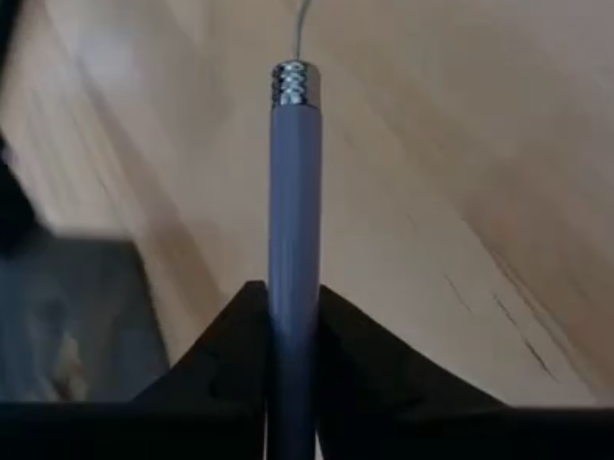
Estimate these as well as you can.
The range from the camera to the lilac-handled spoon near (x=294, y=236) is nine centimetres.
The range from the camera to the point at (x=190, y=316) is twenty-five centimetres.
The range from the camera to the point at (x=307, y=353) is eight centimetres.
